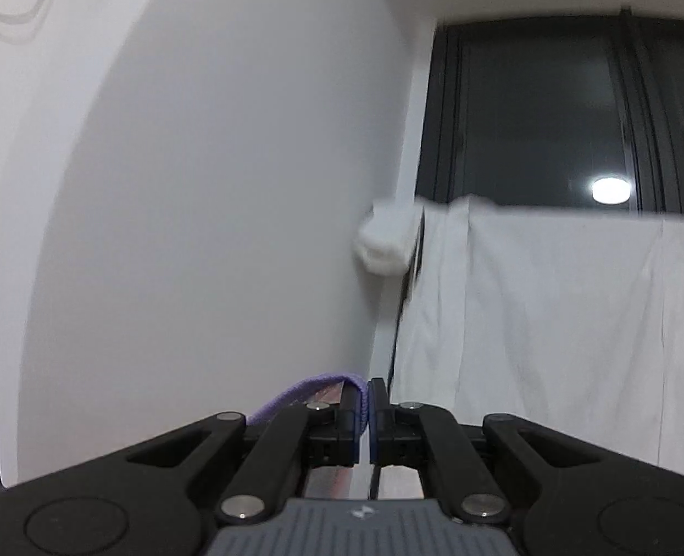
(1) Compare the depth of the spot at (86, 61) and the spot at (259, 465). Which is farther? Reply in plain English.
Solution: Given the spot at (86, 61) and the spot at (259, 465), the farther one from the lens is the spot at (86, 61).
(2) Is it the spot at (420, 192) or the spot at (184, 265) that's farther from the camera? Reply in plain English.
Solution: Measured from the camera, the farther of the spot at (420, 192) and the spot at (184, 265) is the spot at (420, 192).
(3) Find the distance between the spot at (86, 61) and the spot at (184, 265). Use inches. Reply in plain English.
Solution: The distance separating the spot at (86, 61) and the spot at (184, 265) is roughly 13.7 inches.
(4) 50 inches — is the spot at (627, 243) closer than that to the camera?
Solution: Yes.
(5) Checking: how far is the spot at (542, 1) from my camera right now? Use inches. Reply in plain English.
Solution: Looking through the camera, the spot at (542, 1) is about 41.9 inches away.
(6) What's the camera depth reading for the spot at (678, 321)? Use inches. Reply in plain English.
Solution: Measured from the camera, the spot at (678, 321) is 24.4 inches away.
